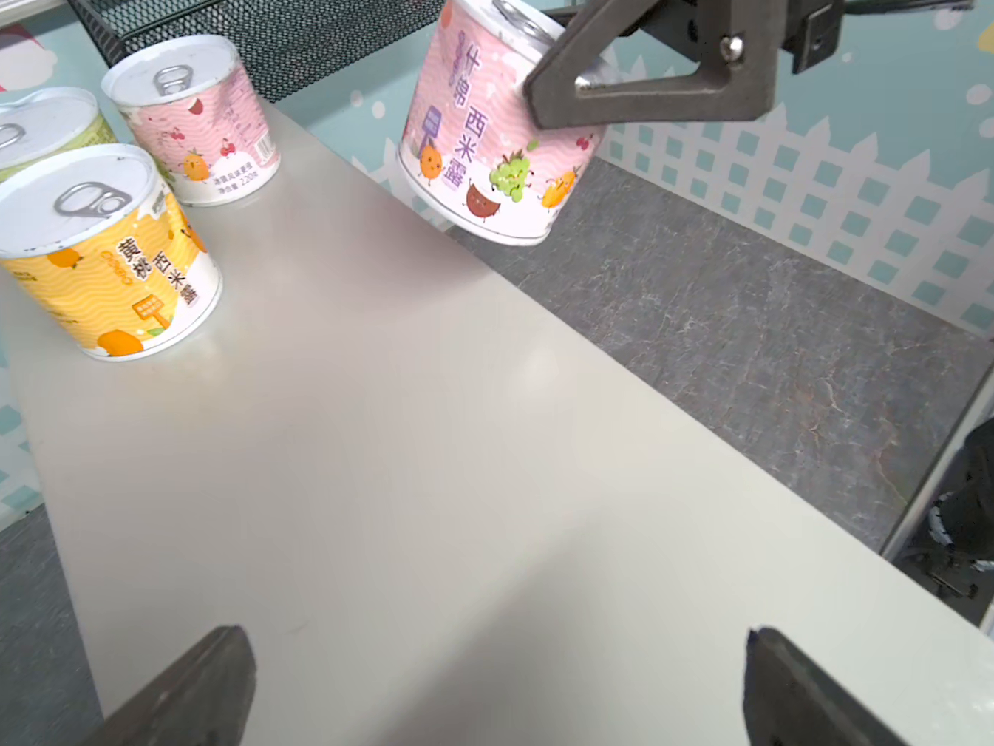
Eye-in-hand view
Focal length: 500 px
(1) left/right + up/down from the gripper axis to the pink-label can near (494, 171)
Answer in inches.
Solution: Right 0.1in, up 2.7in
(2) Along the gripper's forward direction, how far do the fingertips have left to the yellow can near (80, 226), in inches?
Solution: 5.8in
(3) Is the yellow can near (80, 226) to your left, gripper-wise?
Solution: Yes
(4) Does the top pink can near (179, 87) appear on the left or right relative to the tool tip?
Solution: Left
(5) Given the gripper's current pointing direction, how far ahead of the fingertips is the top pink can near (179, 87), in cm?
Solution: 24.8cm
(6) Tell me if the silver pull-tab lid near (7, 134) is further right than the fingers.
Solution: No
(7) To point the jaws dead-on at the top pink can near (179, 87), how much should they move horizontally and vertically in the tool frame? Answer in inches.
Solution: Left 6.6in, up 3.8in
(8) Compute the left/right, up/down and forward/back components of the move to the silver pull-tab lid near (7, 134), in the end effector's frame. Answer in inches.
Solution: Left 9.7in, up 3.0in, forward 8.7in
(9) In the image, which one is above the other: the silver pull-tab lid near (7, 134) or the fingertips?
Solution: The silver pull-tab lid near (7, 134)
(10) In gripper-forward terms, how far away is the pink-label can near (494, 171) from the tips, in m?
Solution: 0.130m
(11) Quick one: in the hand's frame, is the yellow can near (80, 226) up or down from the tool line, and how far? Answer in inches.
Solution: Up 1.9in
